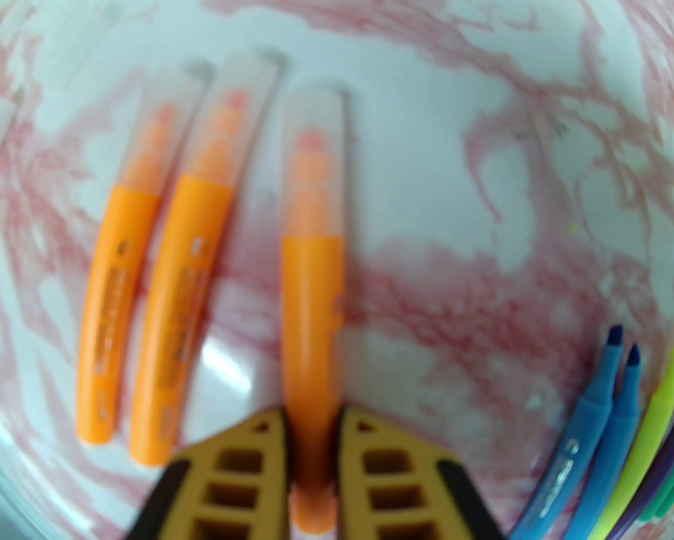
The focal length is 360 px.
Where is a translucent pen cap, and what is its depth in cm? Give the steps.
Position in the image: (314, 113)
Opposite edges: (286, 161), (344, 162)
Size in pixels = √((344 - 286)² + (162 - 161)²) = 58 px
Actual size ≈ 1.4 cm
Distance from the camera = focal length · actual size / size in pixels = 360 · 1.4 / 58 = 8.7 cm
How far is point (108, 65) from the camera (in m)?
0.10
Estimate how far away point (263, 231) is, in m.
0.09
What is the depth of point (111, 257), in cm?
8.6
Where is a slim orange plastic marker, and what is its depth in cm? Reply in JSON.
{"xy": [233, 109], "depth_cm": 9.2}
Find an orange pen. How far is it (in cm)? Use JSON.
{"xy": [174, 94], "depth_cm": 9.4}
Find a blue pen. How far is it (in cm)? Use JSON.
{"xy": [583, 430], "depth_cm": 7.6}
